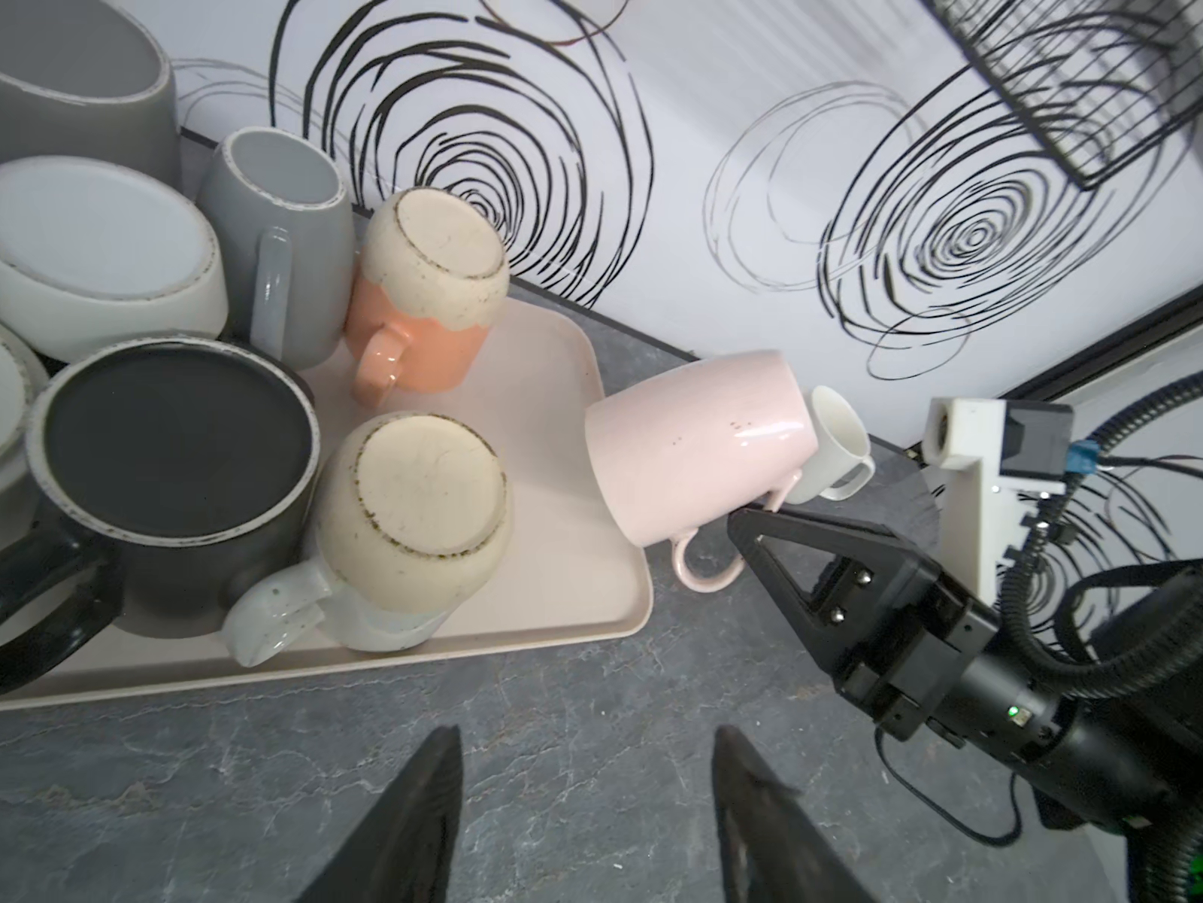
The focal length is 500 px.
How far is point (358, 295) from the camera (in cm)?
30.7
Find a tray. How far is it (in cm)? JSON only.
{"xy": [567, 406], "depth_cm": 42.1}
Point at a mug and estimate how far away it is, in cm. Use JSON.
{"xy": [699, 453], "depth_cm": 23.6}
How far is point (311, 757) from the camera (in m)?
0.230
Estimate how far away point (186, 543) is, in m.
0.159
